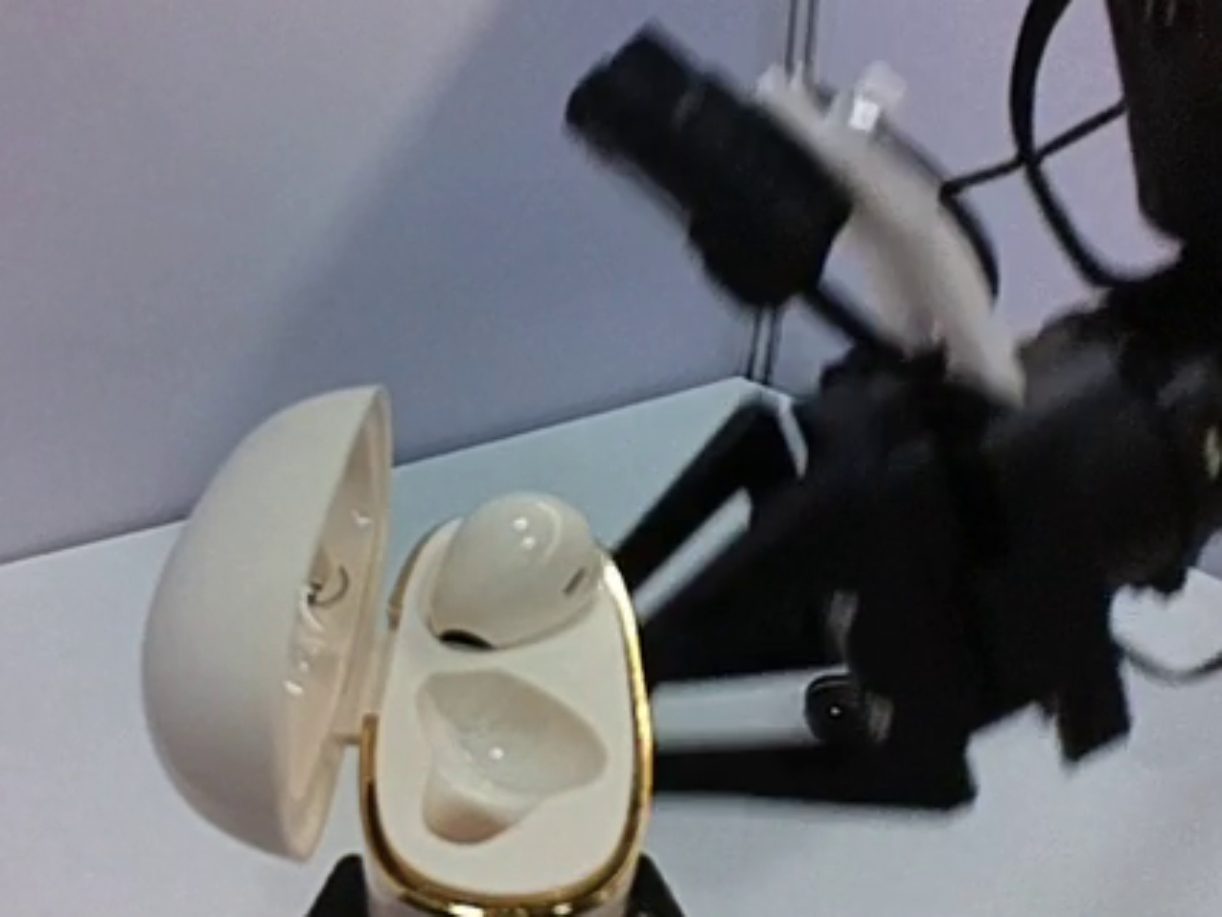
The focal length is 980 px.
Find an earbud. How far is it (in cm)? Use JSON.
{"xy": [518, 570], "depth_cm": 8.5}
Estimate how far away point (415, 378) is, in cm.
80.5
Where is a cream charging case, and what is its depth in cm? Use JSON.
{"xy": [501, 757], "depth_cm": 7.5}
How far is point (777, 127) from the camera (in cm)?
15.7
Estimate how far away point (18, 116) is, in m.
0.537
